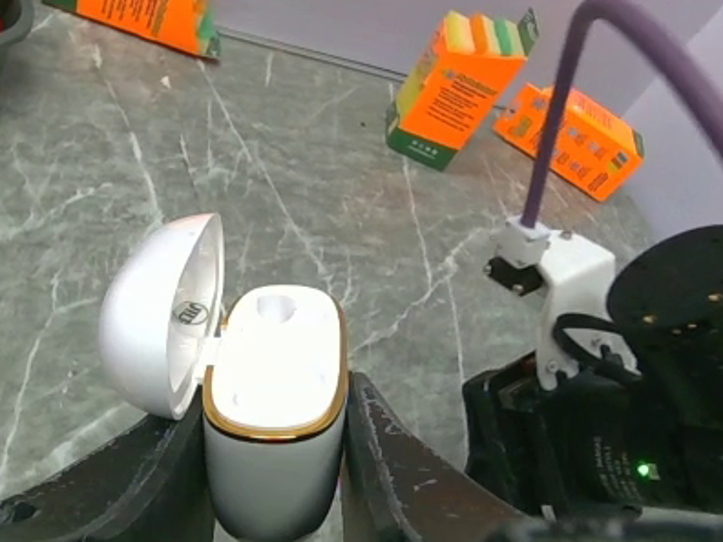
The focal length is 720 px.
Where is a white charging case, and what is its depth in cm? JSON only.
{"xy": [269, 369], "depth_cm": 11.7}
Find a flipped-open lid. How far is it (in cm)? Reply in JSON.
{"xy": [163, 300], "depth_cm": 10.4}
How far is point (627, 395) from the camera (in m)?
0.317
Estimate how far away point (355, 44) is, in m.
0.798
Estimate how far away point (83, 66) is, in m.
0.581
